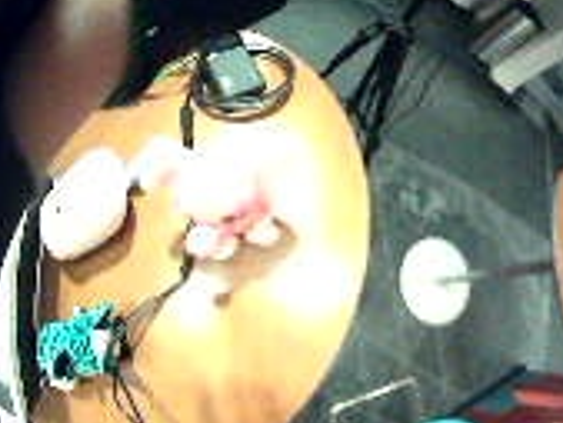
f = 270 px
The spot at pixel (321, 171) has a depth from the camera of 42.3 cm.
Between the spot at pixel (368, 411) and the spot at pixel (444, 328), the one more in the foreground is the spot at pixel (368, 411).
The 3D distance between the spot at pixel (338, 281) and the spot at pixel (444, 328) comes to 149.7 cm.
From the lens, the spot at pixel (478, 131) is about 198.6 cm away.
